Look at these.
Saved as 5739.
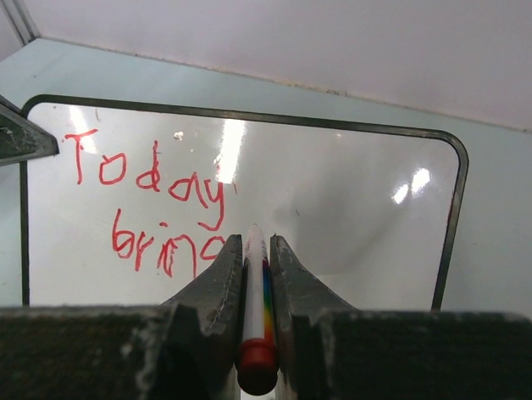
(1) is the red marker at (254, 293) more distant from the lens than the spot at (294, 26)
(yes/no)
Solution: No.
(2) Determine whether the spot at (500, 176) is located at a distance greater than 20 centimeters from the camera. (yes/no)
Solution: Yes.
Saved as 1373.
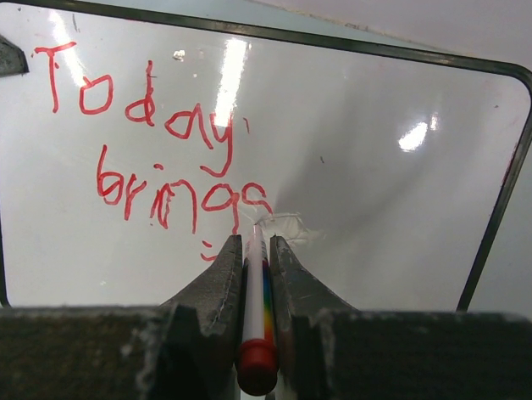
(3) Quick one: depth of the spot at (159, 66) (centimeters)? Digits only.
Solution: 19.3
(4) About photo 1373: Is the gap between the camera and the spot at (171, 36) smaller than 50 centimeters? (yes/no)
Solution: Yes.
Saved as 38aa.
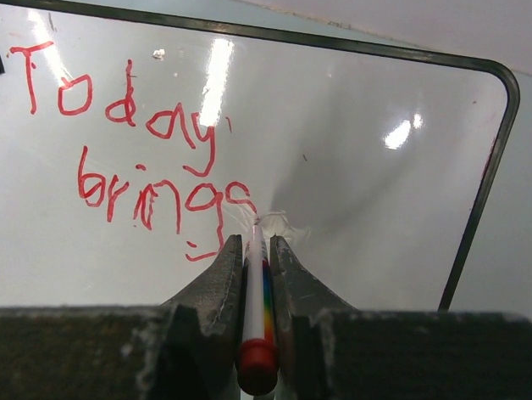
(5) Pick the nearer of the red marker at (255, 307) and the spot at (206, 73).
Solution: red marker at (255, 307)
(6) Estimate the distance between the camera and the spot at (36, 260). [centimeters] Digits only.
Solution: 22.6
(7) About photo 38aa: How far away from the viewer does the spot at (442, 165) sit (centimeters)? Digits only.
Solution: 19.2
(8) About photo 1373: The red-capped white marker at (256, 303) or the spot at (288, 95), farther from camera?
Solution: spot at (288, 95)
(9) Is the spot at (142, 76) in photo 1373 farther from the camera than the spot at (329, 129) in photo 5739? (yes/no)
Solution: No.
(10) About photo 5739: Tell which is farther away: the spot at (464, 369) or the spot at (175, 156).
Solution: spot at (175, 156)
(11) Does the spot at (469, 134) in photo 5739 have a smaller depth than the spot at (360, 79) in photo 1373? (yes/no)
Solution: No.
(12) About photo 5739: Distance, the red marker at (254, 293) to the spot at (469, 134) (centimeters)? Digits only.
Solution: 49.4
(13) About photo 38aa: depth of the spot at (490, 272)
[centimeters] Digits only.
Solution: 30.8
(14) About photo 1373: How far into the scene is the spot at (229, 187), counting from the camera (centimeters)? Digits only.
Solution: 20.6
